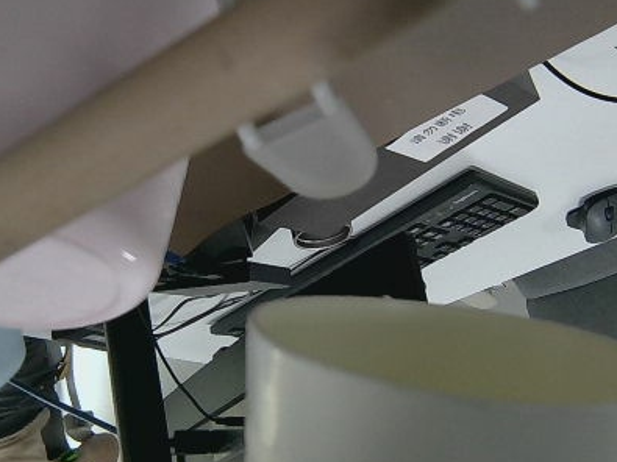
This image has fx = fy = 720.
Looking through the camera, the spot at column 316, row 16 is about 3 in away.
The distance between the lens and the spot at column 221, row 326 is 38 in.
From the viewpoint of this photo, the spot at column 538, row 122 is 27 in away.
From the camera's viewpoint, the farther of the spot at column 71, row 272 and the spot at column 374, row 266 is the spot at column 374, row 266.
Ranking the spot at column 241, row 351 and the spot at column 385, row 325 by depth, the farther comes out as the spot at column 241, row 351.
